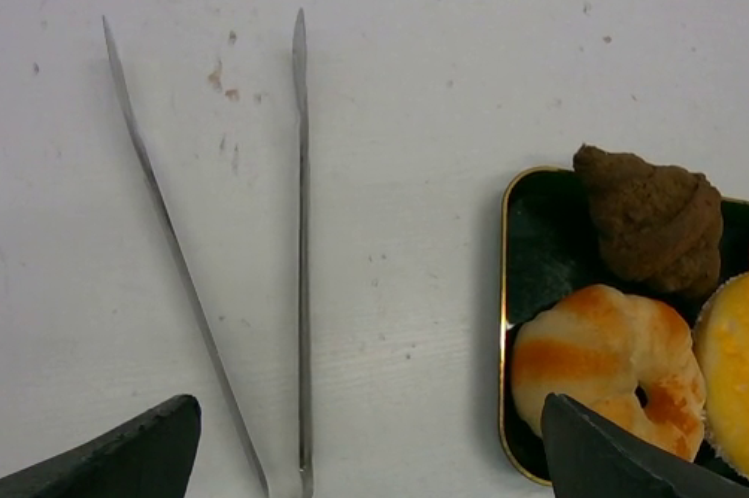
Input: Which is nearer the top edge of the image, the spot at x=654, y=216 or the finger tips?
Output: The spot at x=654, y=216
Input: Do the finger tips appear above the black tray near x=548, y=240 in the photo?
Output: No
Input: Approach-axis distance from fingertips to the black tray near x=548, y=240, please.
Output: 18.4 cm
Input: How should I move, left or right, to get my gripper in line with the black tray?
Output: Right
